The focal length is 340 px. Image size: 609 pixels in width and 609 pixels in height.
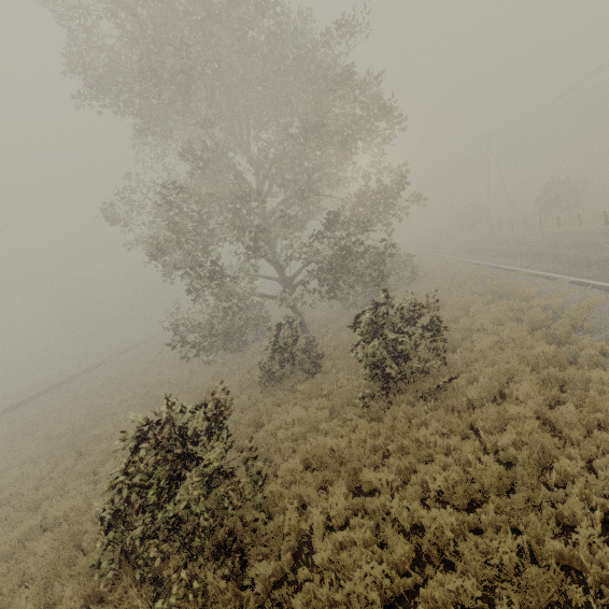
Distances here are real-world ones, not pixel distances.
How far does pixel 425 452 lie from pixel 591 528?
3.17 metres

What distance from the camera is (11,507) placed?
11419mm

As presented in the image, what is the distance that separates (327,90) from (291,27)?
618cm

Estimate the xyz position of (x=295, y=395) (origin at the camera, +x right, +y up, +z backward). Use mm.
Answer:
(-322, -3239, -12028)

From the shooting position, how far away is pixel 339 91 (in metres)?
14.2

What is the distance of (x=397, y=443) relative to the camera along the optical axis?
7875mm

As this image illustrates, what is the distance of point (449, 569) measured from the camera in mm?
5011

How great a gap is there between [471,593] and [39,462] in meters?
17.0

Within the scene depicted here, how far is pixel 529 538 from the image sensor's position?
4821mm

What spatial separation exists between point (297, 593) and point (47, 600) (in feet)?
17.9

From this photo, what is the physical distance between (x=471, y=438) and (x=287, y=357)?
954 cm

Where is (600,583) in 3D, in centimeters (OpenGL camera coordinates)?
(378, -357, -425)

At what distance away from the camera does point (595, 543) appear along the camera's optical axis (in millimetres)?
4719

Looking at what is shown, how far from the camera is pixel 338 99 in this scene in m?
14.8

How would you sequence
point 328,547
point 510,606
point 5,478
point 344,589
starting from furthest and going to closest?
point 5,478
point 328,547
point 344,589
point 510,606

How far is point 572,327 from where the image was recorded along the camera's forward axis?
10.8 meters

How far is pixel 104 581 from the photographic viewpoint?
6.06 metres

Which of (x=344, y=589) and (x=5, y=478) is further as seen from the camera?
(x=5, y=478)

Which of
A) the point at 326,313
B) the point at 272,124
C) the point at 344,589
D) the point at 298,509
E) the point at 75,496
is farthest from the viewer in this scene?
the point at 326,313

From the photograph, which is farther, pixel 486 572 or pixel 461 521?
pixel 461 521

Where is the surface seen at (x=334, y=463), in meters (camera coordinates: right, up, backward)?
(0.73, -3.94, -8.36)

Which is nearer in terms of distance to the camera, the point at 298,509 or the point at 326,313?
the point at 298,509
